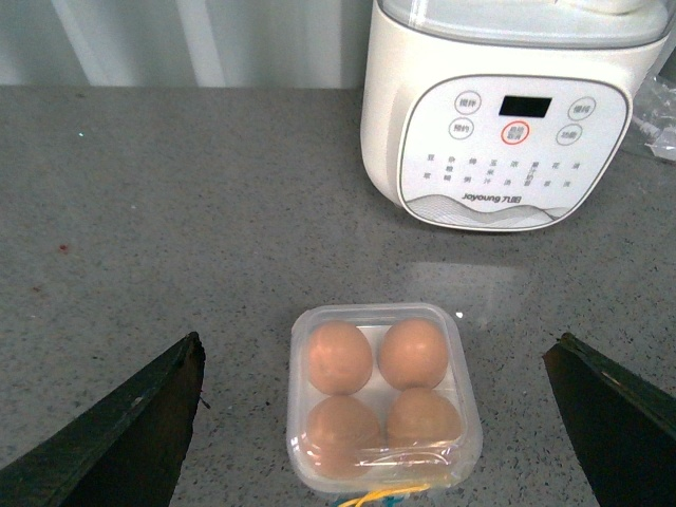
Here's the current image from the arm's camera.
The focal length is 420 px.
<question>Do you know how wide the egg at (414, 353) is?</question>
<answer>0.038 m</answer>
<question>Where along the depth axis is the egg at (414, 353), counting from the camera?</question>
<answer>0.240 m</answer>
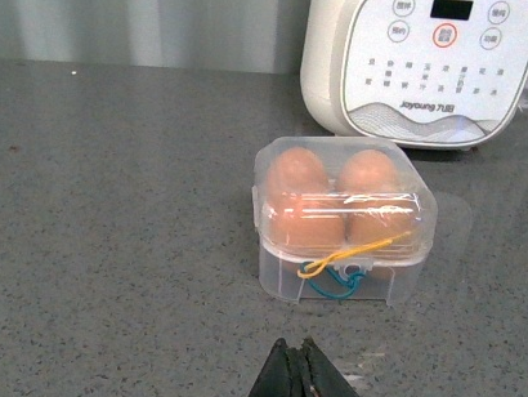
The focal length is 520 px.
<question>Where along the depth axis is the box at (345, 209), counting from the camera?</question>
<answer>0.283 m</answer>
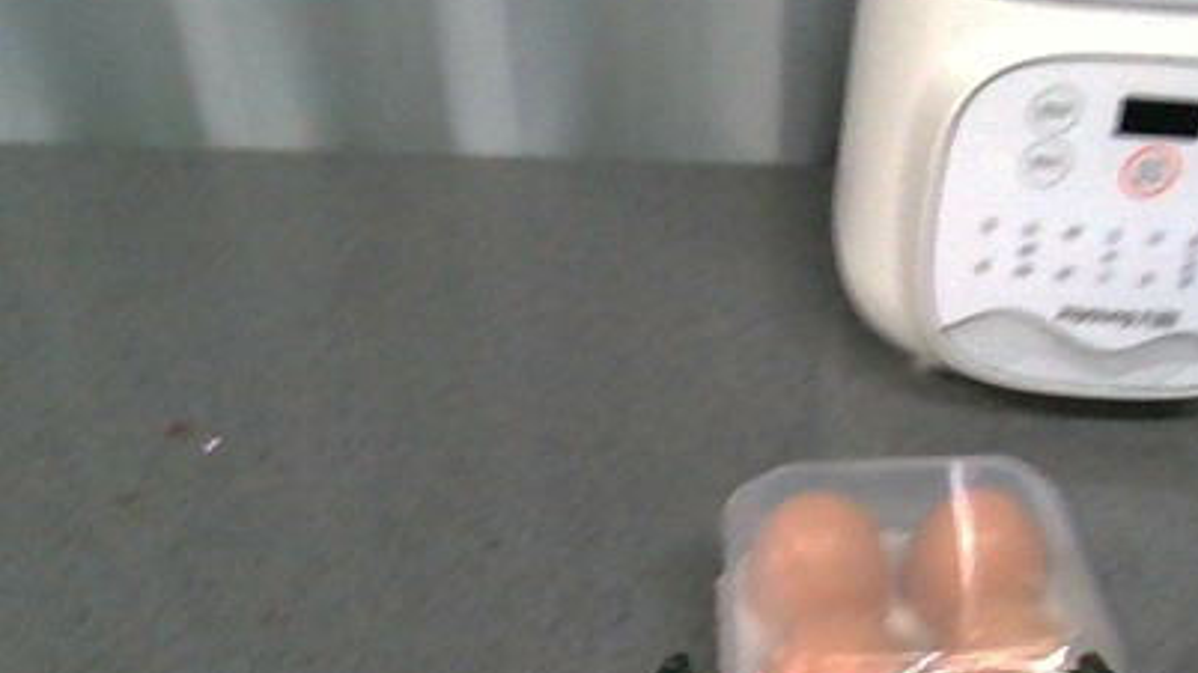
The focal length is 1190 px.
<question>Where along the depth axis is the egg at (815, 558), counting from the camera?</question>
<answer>0.326 m</answer>
